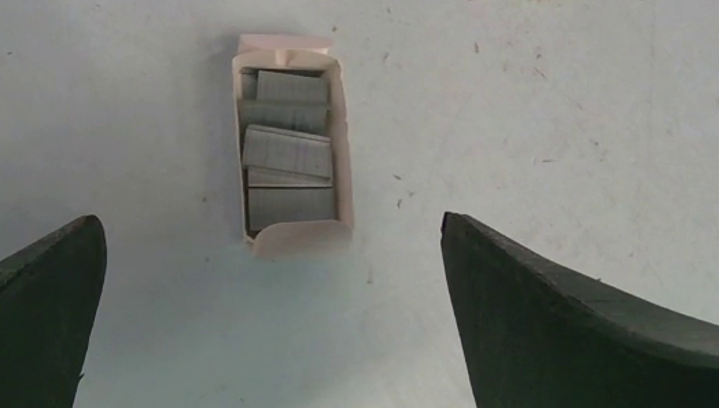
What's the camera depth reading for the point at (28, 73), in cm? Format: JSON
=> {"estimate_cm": 15.8}
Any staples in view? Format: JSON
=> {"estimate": true}
